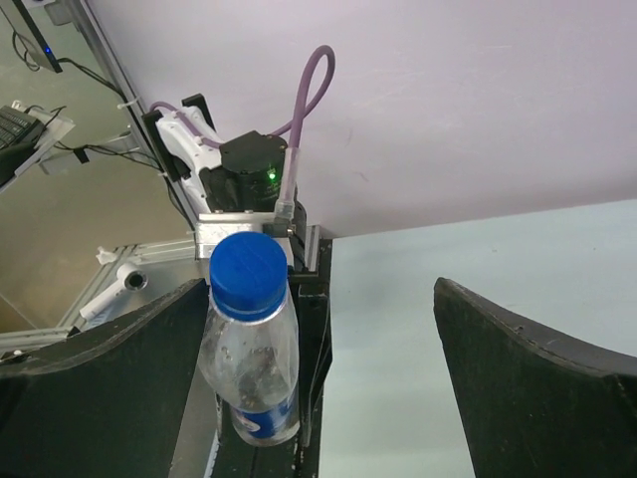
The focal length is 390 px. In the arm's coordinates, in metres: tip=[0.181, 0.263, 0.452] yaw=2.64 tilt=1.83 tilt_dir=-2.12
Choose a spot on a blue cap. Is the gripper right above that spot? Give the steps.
Blue cap: at (249, 263)
Going straight down, the gripper lands: below the picture
Gap right in the picture ≈ -0.025 m
Gap up in the picture ≈ 0.004 m
Picture right, in the arm's axes = (cos(yaw), sin(yaw)) = (cos(2.64), sin(2.64)) = (-0.877, 0.481)
Picture up, in the arm's axes = (-sin(yaw), cos(yaw)) = (-0.481, -0.877)
Move = gap right × picture right + gap up × picture up = -0.025 × (-0.877, 0.481) + 0.004 × (-0.481, -0.877) = (0.020, -0.016) m
Target = tip + move = (0.181, 0.263) + (0.020, -0.016) = (0.201, 0.247) m
Distance to move = √(0.020² + (-0.016)²) = 0.026 m
Lined up (within 0.02 m)? 0.026 ≥ 0.02, so no
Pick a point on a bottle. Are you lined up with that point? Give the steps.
Bottle: at (249, 354)
Going straight down, the gripper lands: below the picture
Gap right in the picture ≈ -0.038 m
Gap up in the picture ≈ -0.001 m
Picture right, in the arm's axes = (cos(yaw), sin(yaw)) = (cos(2.64), sin(2.64)) = (-0.877, 0.481)
Picture up, in the arm's axes = (-sin(yaw), cos(yaw)) = (-0.481, -0.877)
Move = gap right × picture right + gap up × picture up = -0.038 × (-0.877, 0.481) + (-0.001) × (-0.481, -0.877) = (0.034, -0.017) m
Target = tip + move = (0.181, 0.263) + (0.034, -0.017) = (0.215, 0.246) m
Distance to move = √(0.034² + (-0.017)²) = 0.038 m
Lined up (within 0.02 m)? 0.038 ≥ 0.02, so no
